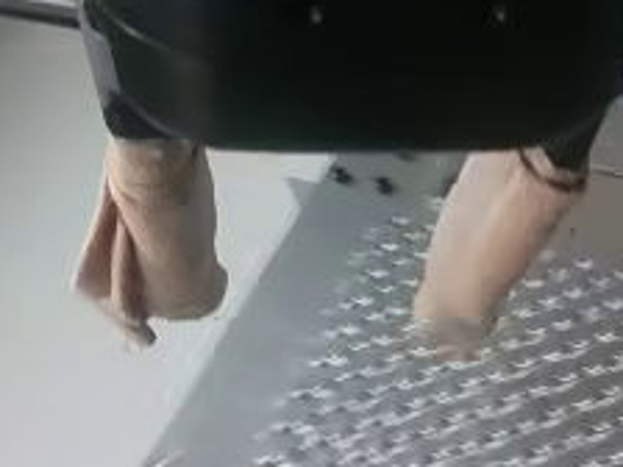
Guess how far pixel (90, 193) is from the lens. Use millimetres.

568 mm.

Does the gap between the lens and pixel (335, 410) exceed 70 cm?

No.

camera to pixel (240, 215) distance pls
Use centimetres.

51.8 cm.

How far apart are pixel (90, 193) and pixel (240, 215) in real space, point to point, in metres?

0.119 m.

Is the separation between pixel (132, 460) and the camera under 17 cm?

No.

